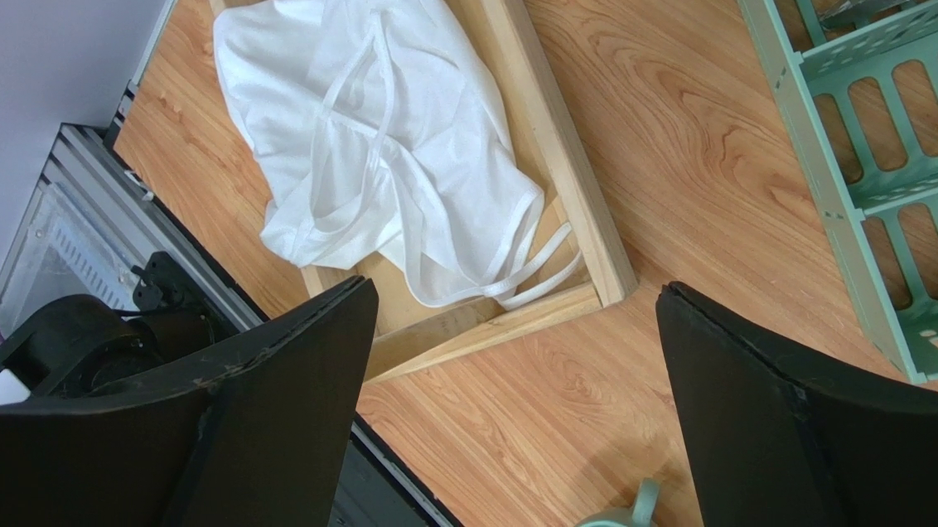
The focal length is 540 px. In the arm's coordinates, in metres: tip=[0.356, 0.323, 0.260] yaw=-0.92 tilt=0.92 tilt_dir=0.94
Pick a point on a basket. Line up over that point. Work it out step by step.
Basket: at (914, 93)
Where the gripper would land: (638, 246)
Gap right in the picture ≈ 0.162 m
Gap up in the picture ≈ 0.092 m
Picture right, in the arm's axes = (cos(yaw), sin(yaw)) = (cos(-0.92), sin(-0.92)) = (0.606, -0.796)
Picture up, in the arm's axes = (-sin(yaw), cos(yaw)) = (0.796, 0.606)
Move = gap right · picture right + gap up · picture up = 0.162 · (0.606, -0.796) + 0.092 · (0.796, 0.606) = (0.171, -0.073) m
Goal = tip + move = (0.356, 0.323) + (0.171, -0.073) = (0.527, 0.250) m
Length of the move = √(0.171² + (-0.073)²) = 0.186 m
Already lined up (within 0.02 m)? 0.186 ≥ 0.02, so no
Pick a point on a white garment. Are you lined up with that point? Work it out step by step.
White garment: at (365, 107)
Where the gripper would land: (638, 246)
Gap right in the picture ≈ -0.213 m
Gap up in the picture ≈ 0.111 m
Picture right, in the arm's axes = (cos(yaw), sin(yaw)) = (cos(-0.92), sin(-0.92)) = (0.606, -0.796)
Picture up, in the arm's axes = (-sin(yaw), cos(yaw)) = (0.796, 0.606)
Move = gap right · picture right + gap up · picture up = -0.213 · (0.606, -0.796) + 0.111 · (0.796, 0.606) = (-0.041, 0.237) m
Goal = tip + move = (0.356, 0.323) + (-0.041, 0.237) = (0.315, 0.560) m
Length of the move = √((-0.041)² + 0.237²) = 0.241 m
Lined up (within 0.02 m)? 0.241 ≥ 0.02, so no
